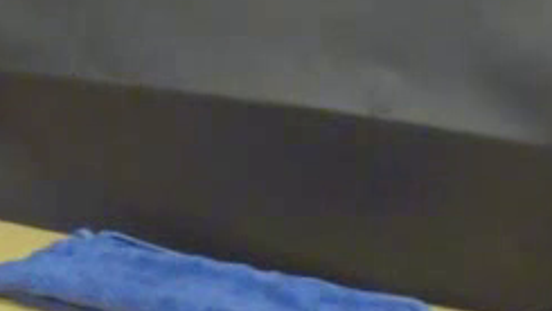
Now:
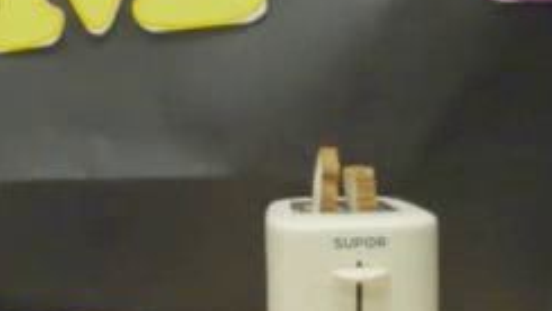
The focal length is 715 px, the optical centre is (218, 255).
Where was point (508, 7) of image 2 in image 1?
out of view
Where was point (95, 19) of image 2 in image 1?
out of view
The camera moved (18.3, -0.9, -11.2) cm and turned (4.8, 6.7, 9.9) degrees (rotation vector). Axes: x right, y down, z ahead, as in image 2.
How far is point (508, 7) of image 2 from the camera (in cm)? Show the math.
In image 1: out of view, so can't triangulate
Estimated depth ≈ 58.5 cm
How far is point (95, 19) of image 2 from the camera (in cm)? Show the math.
In image 1: out of view, so can't triangulate
Estimated depth ≈ 75.8 cm
